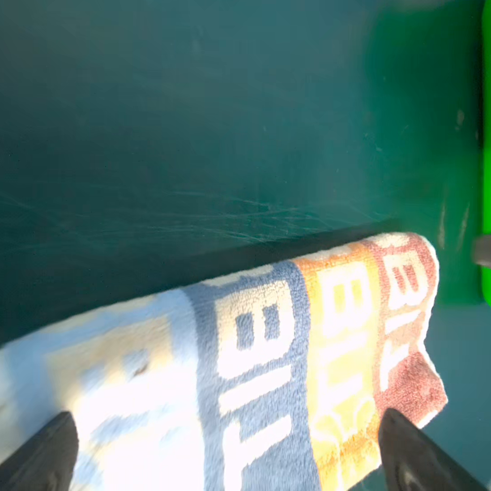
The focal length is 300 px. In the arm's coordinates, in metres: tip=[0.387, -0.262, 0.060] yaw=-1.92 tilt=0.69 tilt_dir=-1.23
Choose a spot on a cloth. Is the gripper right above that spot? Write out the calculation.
Cloth: pixel (250, 353)
Going straight down, the gripper lands at: (189, 369)
Gap right in the image ≈ 0.029 m
Gap up in the image ≈ 0.000 m
Image right, in the arm's axes = (cos(yaw), sin(yaw)) = (cos(-1.92), sin(-1.92)) = (-0.342, -0.940)
Image up, in the arm's axes = (-sin(yaw), cos(yaw)) = (0.940, -0.342)
Move = gap right × image right + gap up × image up = 0.029 × (-0.342, -0.940) + 0.000 × (0.940, -0.342) = (-0.010, -0.027) m
New position = tip + move = (0.387, -0.262) + (-0.010, -0.027) = (0.377, -0.289) m
Distance to move = √((-0.010)² + (-0.027)²) = 0.029 m
Lined up (within 0.02 m)? 0.029 ≥ 0.02, so no
